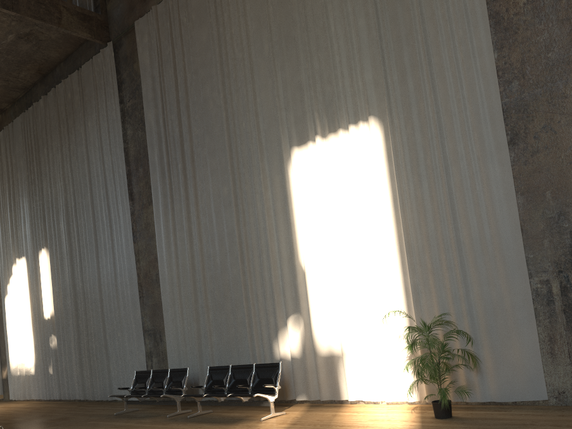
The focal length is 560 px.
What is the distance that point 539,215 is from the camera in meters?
7.25

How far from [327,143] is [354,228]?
5.07 feet

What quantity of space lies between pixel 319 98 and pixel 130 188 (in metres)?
5.90

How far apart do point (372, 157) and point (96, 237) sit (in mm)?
8197

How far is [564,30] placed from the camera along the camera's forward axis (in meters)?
7.30

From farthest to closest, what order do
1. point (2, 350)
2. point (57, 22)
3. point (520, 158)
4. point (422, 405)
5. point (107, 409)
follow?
point (2, 350)
point (57, 22)
point (107, 409)
point (422, 405)
point (520, 158)

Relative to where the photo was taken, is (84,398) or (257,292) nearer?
(257,292)

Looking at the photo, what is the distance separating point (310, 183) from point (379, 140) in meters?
1.46

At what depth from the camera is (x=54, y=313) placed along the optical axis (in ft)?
50.8

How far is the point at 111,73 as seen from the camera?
1394 cm

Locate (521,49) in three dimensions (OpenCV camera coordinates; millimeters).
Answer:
(3054, -2116, 7627)

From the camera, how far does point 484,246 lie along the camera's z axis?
7.50 meters

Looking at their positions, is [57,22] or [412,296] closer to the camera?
[412,296]

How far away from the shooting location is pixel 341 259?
9.09 meters

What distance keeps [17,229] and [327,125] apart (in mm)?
12061

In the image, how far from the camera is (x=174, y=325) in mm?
11765

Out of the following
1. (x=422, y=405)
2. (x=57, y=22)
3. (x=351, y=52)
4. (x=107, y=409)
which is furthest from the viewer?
(x=57, y=22)

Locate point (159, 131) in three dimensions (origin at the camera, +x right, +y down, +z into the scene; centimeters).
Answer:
(-279, -180, 1257)

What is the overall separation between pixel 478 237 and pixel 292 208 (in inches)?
132

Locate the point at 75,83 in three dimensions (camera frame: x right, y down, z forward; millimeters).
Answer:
(-5516, -3400, 15072)

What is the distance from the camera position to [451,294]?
772cm

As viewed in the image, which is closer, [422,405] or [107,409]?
[422,405]

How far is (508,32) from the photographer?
7.76 m
